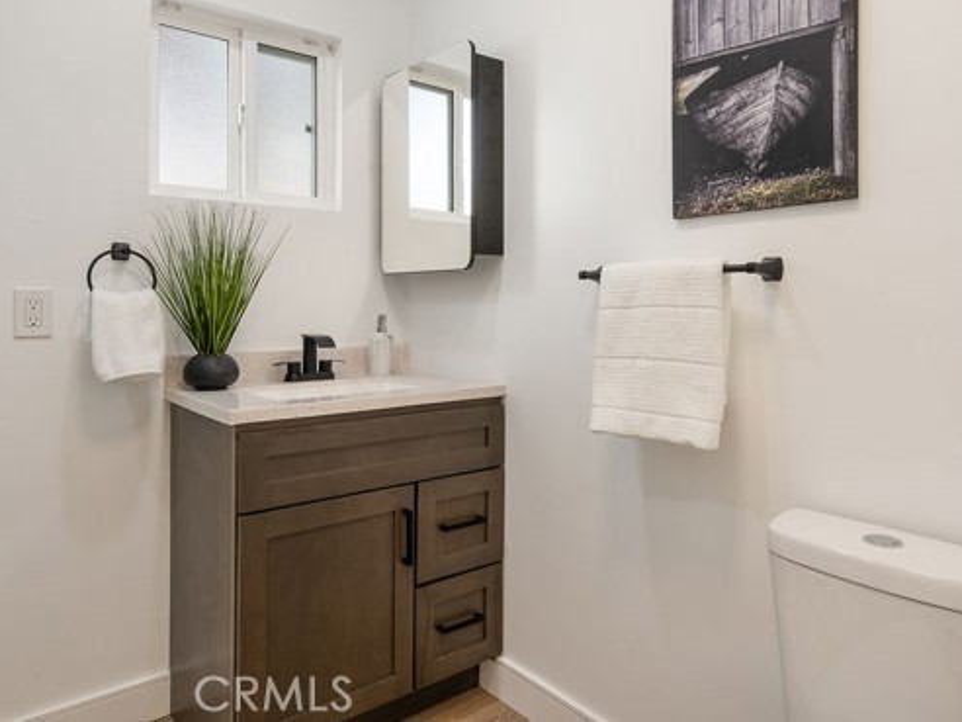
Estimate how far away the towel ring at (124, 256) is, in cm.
178.0
